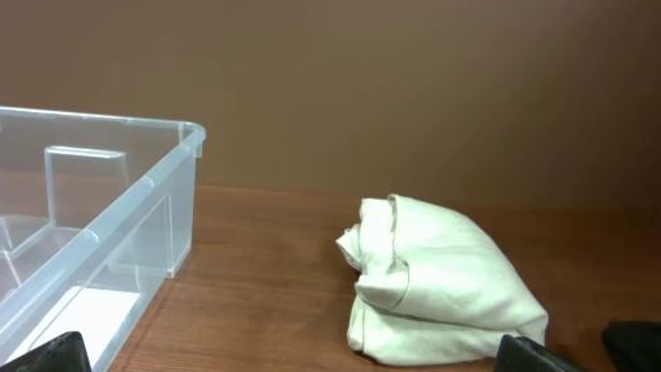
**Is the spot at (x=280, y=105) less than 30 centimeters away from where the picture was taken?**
no

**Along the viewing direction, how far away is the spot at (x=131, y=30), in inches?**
Close to 20.9 inches.

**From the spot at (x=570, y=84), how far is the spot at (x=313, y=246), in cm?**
About 39.1 centimeters, straight-line.

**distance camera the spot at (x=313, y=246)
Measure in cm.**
49.2 centimeters or so.

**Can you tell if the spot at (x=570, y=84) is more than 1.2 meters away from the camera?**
no

